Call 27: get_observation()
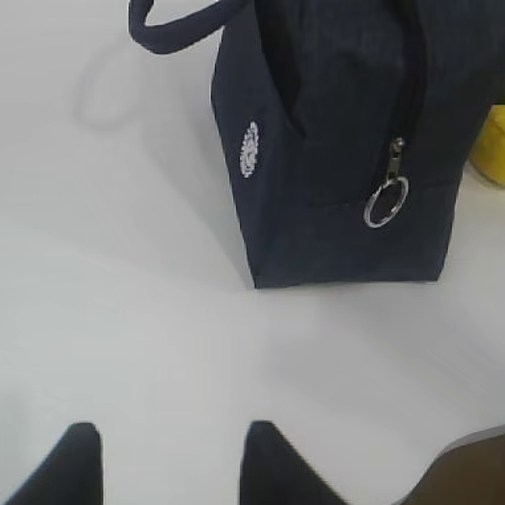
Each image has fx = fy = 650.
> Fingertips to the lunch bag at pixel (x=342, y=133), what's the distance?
Estimated at 24.5 cm.
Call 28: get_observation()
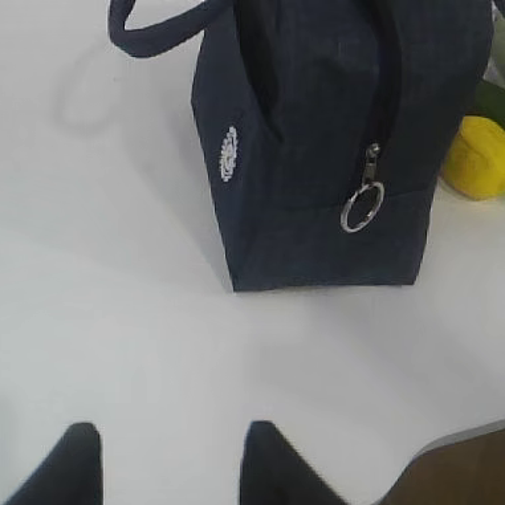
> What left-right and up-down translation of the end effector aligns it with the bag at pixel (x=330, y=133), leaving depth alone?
Correction is 8.0 cm right and 3.6 cm up.
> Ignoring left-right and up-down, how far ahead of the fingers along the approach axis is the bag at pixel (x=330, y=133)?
The bag at pixel (x=330, y=133): 22.8 cm.
